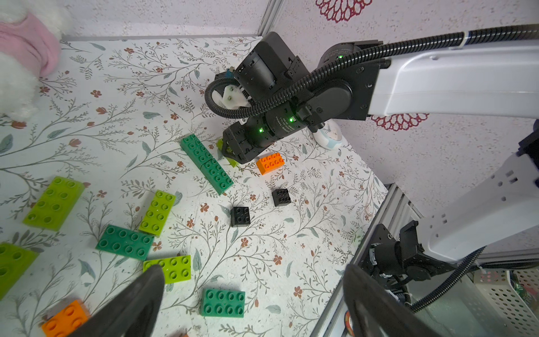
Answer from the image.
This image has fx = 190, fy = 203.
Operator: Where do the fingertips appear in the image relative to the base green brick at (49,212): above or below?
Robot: The fingertips appear below the base green brick at (49,212) in the image.
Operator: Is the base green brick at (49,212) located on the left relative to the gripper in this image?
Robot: yes
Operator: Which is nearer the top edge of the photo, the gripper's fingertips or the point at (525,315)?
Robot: The gripper's fingertips are nearer the top of the photo than the point at (525,315).
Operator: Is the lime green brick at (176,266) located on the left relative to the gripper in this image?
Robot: yes
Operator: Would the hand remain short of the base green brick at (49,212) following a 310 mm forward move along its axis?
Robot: no
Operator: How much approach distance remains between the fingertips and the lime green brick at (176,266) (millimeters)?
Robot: The lime green brick at (176,266) is 125 mm ahead.
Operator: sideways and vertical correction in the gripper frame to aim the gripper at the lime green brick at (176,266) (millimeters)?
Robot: To line the gripper up with the lime green brick at (176,266) in its own frame, it should move 118 mm to the left and 162 mm down.
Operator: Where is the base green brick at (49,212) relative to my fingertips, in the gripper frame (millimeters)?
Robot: The TCP reaches the base green brick at (49,212) after a tool-frame translation of 273 mm to the left, 75 mm down and 134 mm forward.
